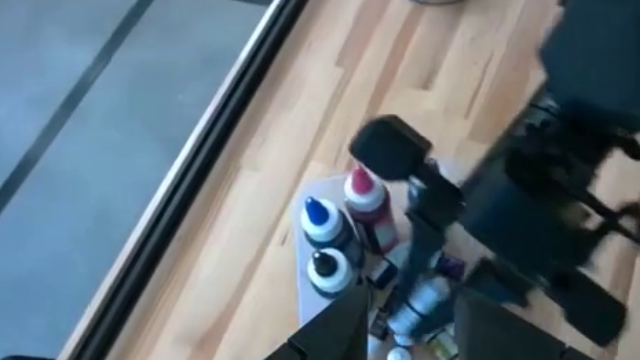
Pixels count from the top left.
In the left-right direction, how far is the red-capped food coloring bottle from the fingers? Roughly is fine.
18 mm to the left
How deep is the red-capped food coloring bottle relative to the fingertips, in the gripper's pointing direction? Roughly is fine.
about 207 mm
